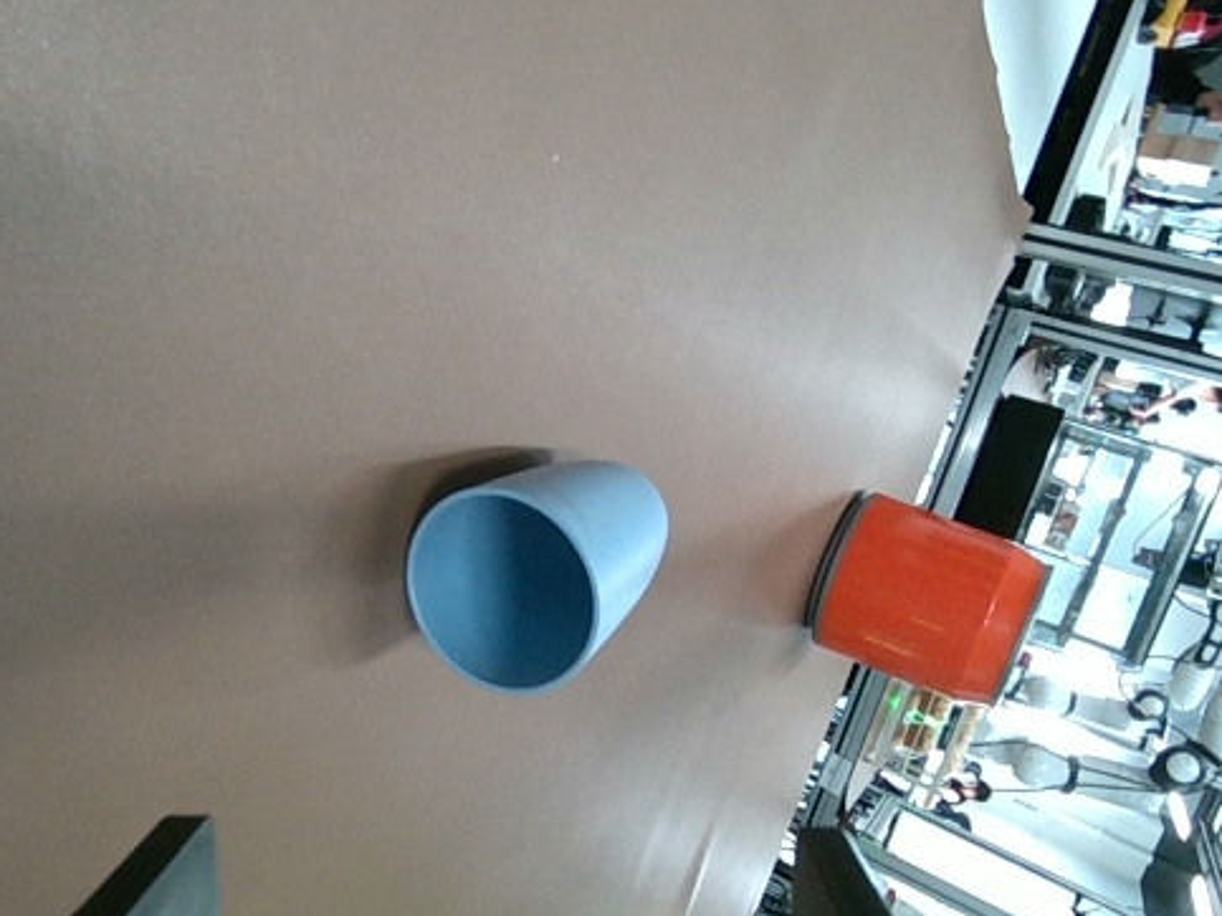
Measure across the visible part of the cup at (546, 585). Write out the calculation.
Real size: about 7.4 cm
Edges: (512, 474), (574, 672)
Size in pixels = sqrt((574 - 512)^2 + (672 - 474)^2) = 207 px
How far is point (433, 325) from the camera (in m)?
0.33
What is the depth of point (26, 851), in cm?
26.1
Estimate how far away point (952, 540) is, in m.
0.98
